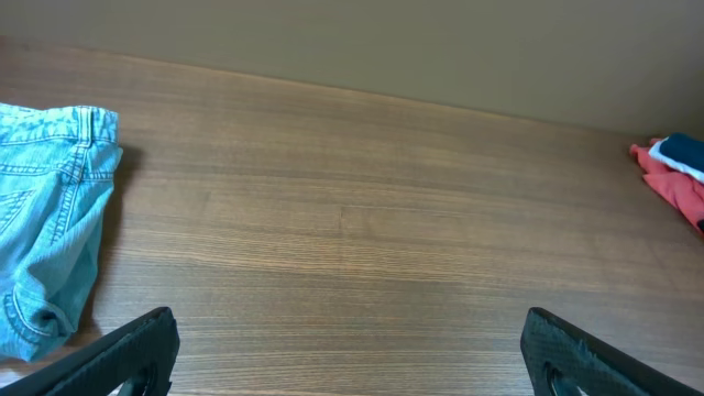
1. How deep is the denim at 59,150 relative to the fingertips, in the gripper's pointing direction? Use centimetres. Reply in plain English.
Looks like 27.8 cm.
2. what's the side-to-side gap from the fingers to the denim at 59,150
Use centimetres. Reply in plain English.
30.3 cm left.
